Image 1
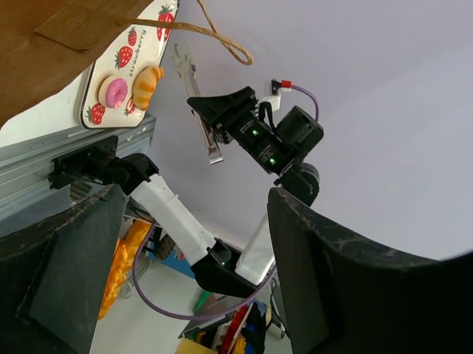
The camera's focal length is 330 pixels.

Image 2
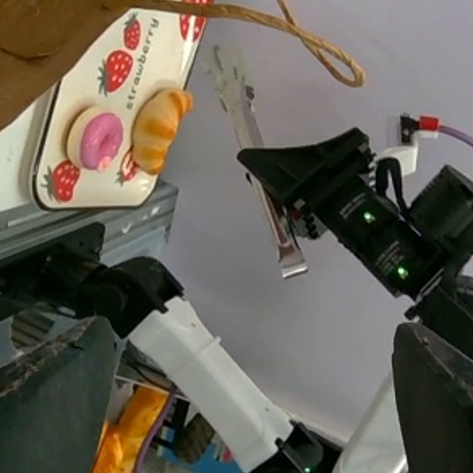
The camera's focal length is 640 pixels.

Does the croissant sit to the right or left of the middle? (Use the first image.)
left
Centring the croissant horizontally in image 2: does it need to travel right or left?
right
